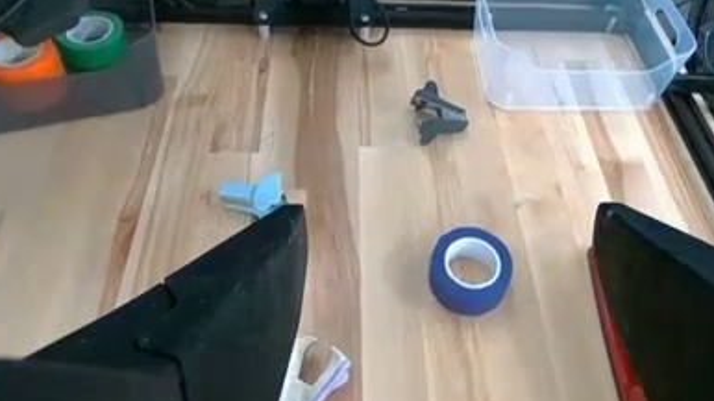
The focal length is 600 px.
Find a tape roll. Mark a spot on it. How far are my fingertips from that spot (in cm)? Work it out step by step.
Where the fingertips would meet: pixel (459, 228), depth ≈ 10.9 cm
Tape roll: pixel (468, 298), depth ≈ 43.4 cm
Ahead = object depth − fingertip depth = 43.4 − 10.9 = 32.5 cm
Right of the fingertips ≈ 3.9 cm
Down from the fingertips ≈ 10.6 cm
Total distance = √(ahead² + right² + down²) = √(32.5² + 3.9² + 10.6²) = 34.4 cm
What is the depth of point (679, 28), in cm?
59.2
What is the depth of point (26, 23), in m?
0.409
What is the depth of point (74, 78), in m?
0.509
